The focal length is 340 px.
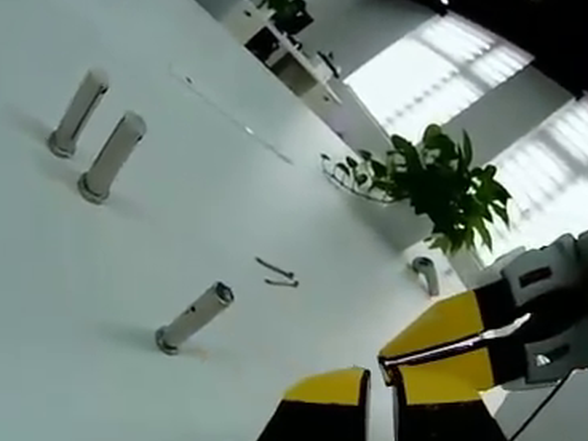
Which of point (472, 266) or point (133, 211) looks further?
point (472, 266)

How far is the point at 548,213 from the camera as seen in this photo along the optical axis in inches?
78.50

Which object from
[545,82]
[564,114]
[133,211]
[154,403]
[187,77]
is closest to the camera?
[154,403]

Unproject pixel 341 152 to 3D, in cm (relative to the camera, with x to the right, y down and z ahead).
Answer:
(16.9, -24.9, 121.6)

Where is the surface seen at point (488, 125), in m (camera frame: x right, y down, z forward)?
(1.688, -0.869, 2.562)

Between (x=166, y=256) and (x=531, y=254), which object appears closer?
(x=531, y=254)

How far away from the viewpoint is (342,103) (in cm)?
384.2

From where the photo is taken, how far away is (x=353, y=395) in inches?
3.53

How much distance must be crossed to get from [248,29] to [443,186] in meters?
2.54

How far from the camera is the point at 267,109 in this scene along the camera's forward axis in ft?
2.44

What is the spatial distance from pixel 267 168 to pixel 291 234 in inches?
5.23

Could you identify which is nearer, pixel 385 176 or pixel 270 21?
pixel 385 176

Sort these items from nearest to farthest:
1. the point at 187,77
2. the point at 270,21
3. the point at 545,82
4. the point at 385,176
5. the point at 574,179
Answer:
the point at 187,77
the point at 385,176
the point at 574,179
the point at 545,82
the point at 270,21

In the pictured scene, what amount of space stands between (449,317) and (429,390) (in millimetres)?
58

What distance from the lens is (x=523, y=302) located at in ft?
0.44

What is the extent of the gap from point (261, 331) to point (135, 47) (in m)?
0.39

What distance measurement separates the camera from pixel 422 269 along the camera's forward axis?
2.964 feet

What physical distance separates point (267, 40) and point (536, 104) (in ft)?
9.27

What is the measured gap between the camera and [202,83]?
51.0cm

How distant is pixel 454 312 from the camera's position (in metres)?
0.13

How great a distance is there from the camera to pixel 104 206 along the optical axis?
216mm

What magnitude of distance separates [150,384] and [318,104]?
3437mm

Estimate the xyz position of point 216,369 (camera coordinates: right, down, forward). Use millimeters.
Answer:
(-56, 97, 206)
